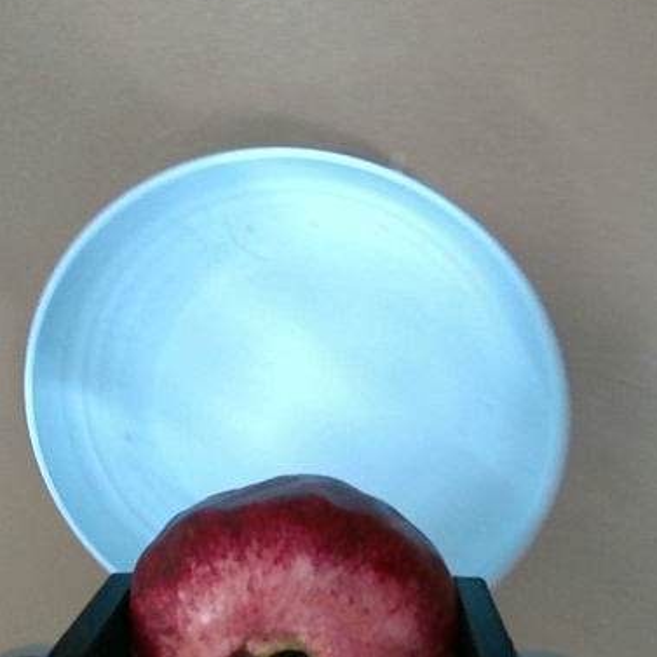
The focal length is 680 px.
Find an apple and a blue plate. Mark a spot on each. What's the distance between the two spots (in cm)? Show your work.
Apple: pixel (293, 624), depth ≈ 13.2 cm
Blue plate: pixel (279, 347), depth ≈ 25.6 cm
Difference across the image ≈ 6.0 cm
Depth difference = 25.6 - 13.2 = 12.4 cm
Distance = sqrt(difference across the image^2 + depth difference^2) = sqrt(6.0^2 + 12.4^2) = 13.8 cm
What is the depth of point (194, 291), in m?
0.249
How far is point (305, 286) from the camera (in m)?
0.247
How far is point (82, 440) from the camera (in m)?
0.265
